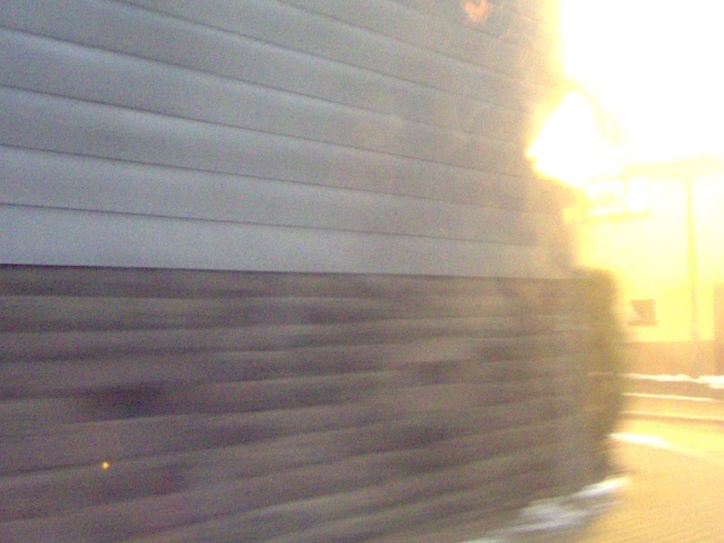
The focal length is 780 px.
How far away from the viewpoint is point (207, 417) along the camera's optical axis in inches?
172

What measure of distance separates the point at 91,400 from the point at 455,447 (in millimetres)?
2965

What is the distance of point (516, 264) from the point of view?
6653mm

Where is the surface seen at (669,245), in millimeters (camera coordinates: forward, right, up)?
(22305, 8423, 662)

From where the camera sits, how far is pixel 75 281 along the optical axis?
387 cm

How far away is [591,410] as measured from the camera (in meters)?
8.00

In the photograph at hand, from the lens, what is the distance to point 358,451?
5.18m

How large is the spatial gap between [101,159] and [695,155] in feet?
69.0

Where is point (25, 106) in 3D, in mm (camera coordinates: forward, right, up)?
(3734, -1646, 775)

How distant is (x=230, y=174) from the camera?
15.1 ft

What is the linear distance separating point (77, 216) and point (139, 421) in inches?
43.0

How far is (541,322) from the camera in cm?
686

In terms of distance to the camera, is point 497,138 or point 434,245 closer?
point 434,245

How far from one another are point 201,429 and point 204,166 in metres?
1.45

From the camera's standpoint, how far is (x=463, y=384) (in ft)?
20.0

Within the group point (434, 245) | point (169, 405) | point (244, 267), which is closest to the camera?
point (169, 405)

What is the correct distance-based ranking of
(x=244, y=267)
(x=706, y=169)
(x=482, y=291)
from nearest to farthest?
1. (x=244, y=267)
2. (x=482, y=291)
3. (x=706, y=169)

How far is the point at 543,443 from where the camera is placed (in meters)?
6.74

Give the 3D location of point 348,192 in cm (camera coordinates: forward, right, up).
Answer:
(530, -10, 51)

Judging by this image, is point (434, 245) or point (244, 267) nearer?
point (244, 267)

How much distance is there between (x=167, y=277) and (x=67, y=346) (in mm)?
685

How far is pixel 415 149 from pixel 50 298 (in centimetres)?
297

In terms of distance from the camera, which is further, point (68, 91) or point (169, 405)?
point (169, 405)
